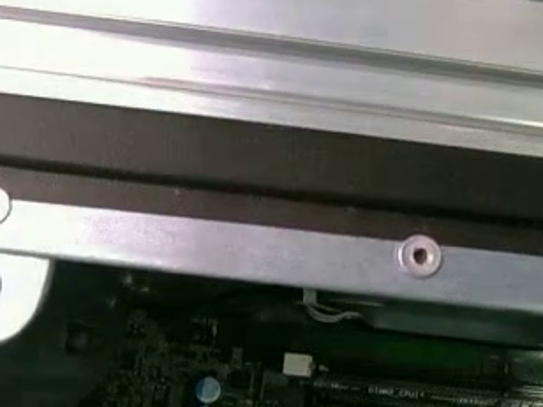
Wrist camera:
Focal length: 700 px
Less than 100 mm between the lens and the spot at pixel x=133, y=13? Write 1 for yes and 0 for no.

0

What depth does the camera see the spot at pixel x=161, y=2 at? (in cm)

about 27.3 cm

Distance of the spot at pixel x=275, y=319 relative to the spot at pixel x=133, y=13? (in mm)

about 130 mm

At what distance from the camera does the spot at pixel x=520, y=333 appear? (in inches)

about 8.6 in

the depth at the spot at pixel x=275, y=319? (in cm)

about 22.7 cm

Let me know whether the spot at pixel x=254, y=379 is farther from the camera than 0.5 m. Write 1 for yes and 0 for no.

0

